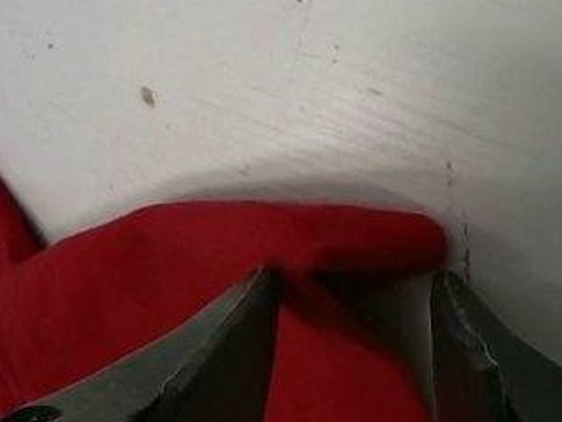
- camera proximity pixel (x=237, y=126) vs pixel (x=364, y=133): pixel (x=364, y=133)
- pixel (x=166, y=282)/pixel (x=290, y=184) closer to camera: pixel (x=290, y=184)
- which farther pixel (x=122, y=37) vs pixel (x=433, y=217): pixel (x=122, y=37)
